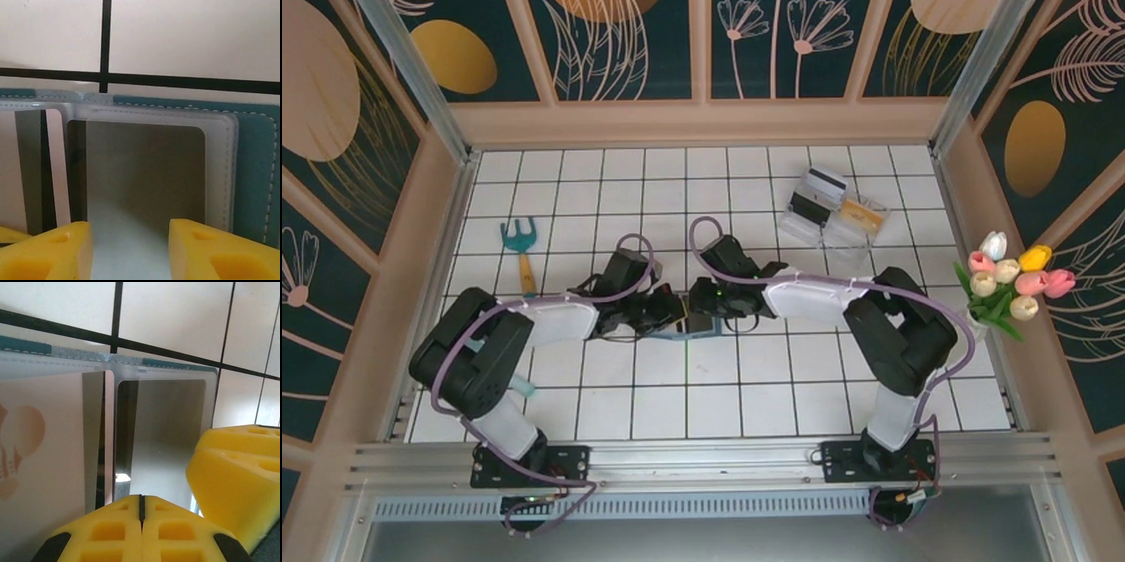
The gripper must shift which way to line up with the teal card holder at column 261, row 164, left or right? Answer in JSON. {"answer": "right"}
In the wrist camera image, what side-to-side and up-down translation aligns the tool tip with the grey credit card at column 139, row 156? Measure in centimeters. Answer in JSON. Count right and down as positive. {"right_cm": 0.3, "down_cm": -1.1}
